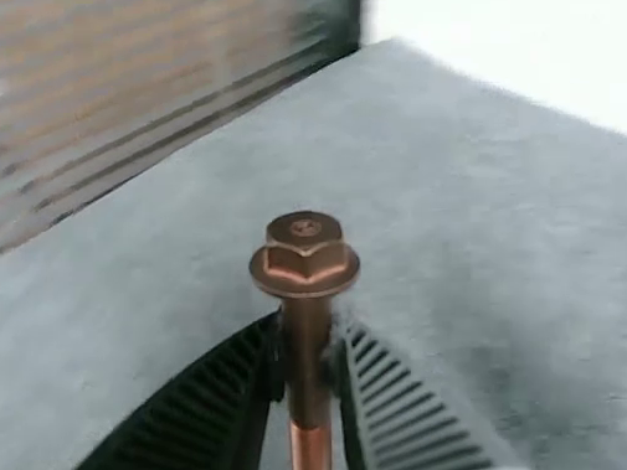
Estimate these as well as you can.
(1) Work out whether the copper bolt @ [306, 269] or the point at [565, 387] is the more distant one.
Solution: the point at [565, 387]
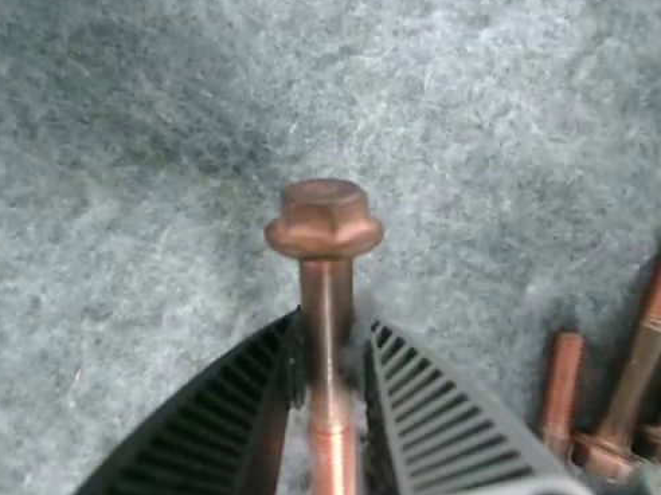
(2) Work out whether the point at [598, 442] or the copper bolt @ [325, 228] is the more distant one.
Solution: the point at [598, 442]
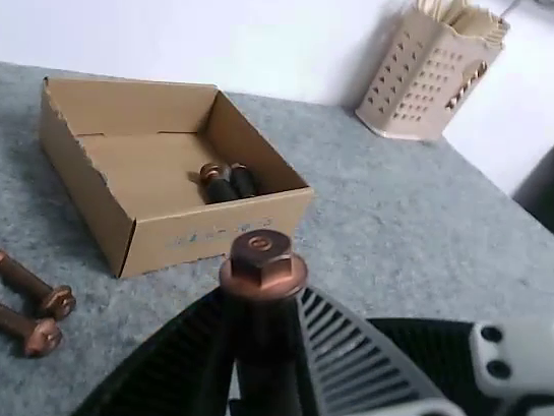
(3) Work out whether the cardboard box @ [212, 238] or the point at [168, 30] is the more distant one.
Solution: the point at [168, 30]
